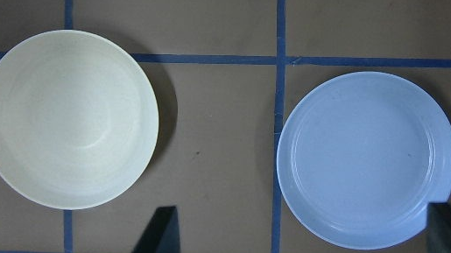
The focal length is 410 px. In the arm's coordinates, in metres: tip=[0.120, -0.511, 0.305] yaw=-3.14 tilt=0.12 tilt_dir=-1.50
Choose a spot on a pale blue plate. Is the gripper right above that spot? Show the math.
Pale blue plate: at (368, 145)
Going straight down, the gripper lands at: (284, 118)
Offset right in the image ≈ 0.097 m
Offset up in the image ≈ -0.034 m
Image right, in the arm's axes = (cos(yaw), sin(yaw)) = (cos(-3.14), sin(-3.14)) = (-1.000, -0.002)
Image up, in the arm's axes = (-sin(yaw), cos(yaw)) = (0.002, -1.000)
Move = offset right · image right + offset up · image up = 0.097 · (-1.000, -0.002) + (-0.034) · (0.002, -1.000) = (-0.097, 0.034) m
New position = tip + move = (0.120, -0.511) + (-0.097, 0.034) = (0.023, -0.477) m
Length of the move = √((-0.097)² + 0.034²) = 0.103 m
Lined up (within 0.02 m)? 0.103 ≥ 0.02, so no
